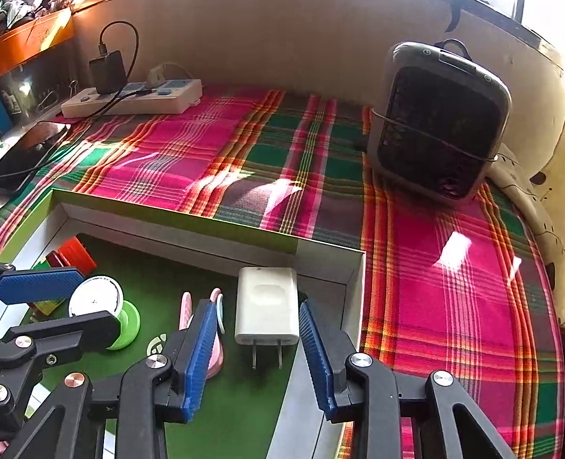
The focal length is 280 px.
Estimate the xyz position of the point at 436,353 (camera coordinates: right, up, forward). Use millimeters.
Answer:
(100, -77, 145)

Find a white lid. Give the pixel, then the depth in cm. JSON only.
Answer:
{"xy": [98, 298], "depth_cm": 11.9}

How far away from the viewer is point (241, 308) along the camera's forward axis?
0.451 ft

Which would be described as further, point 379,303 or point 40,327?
point 379,303

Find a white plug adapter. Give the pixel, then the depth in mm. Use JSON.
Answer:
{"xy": [267, 306], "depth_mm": 138}

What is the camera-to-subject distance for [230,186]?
0.229m

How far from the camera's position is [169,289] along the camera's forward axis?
0.162 metres

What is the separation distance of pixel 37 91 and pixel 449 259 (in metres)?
0.726

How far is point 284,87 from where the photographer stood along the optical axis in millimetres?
395

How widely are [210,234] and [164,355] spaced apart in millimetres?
95

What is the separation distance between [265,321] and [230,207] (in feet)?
0.355

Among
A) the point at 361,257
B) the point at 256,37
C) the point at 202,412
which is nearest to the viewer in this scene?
the point at 202,412

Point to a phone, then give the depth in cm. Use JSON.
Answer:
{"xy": [26, 160], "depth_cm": 23.8}

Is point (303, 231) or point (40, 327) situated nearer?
point (40, 327)

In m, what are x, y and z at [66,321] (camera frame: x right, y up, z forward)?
(-0.087, -0.037, 0.084)

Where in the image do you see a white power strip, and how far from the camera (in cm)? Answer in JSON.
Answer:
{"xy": [135, 99], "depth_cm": 31.9}

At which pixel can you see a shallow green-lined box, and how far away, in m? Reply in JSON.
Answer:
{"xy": [330, 251], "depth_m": 0.152}

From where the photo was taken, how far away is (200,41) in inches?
14.44

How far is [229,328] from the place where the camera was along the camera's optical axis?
5.89 inches

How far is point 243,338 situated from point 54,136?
388 millimetres

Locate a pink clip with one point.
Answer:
[217,347]

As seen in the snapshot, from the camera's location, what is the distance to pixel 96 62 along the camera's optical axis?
0.975ft

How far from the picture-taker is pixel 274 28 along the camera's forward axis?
0.332 m
